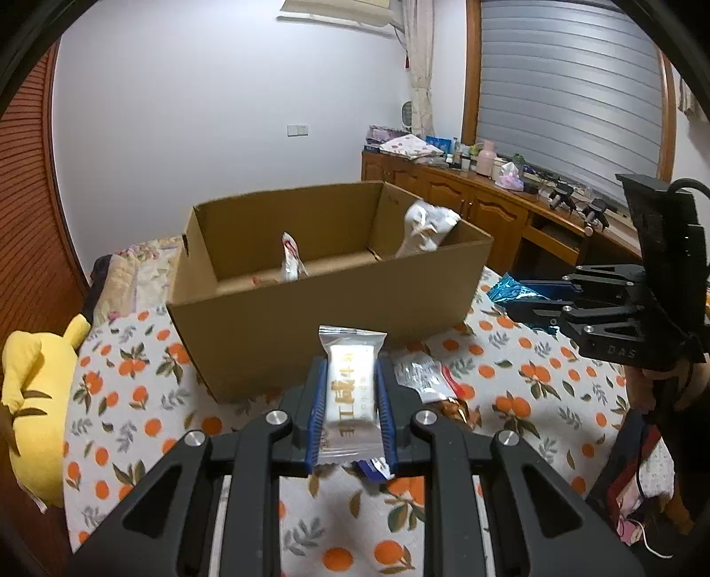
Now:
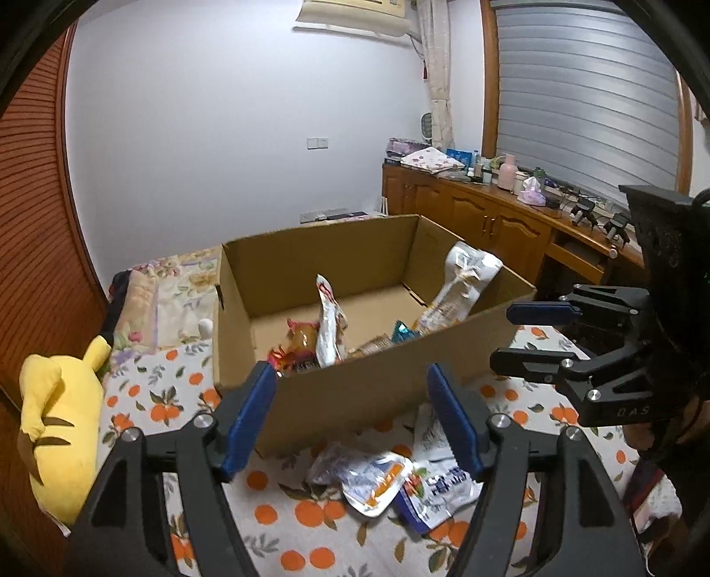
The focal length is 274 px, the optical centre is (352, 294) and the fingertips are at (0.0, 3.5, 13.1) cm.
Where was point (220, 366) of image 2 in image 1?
[176, 290]
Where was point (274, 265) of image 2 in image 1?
[242, 226]
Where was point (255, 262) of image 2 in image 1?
[225, 223]
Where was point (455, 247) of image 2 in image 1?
[414, 205]
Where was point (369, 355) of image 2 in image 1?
[318, 275]
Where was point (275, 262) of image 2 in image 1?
[243, 223]
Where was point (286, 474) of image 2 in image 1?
[240, 419]
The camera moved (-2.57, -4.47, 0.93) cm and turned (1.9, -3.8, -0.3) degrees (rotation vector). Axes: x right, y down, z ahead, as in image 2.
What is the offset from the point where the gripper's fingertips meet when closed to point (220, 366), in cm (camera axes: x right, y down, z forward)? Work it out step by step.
Same point in image 1: (176, 290)
Lens distortion: too large to triangulate
Depth ≈ 16.0 cm
Right of the camera ≈ -8.7 cm
Down from the camera ≈ 4.7 cm
Offset = (right, down, depth) - fingertips = (-8.7, 4.7, 16.0) - (0.0, 3.5, 13.1) = (-8.7, 1.2, 2.9) cm
Between the fingers? no
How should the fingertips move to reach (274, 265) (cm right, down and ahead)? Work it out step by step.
Same point in image 1: (242, 226)
Lens distortion: too large to triangulate
Depth ≈ 35.7 cm
Right of the camera ≈ -10.5 cm
Down from the camera ≈ -4.0 cm
Offset = (right, down, depth) - fingertips = (-10.5, -4.0, 35.7) - (0.0, 3.5, 13.1) = (-10.5, -7.5, 22.6) cm
Between the fingers? no
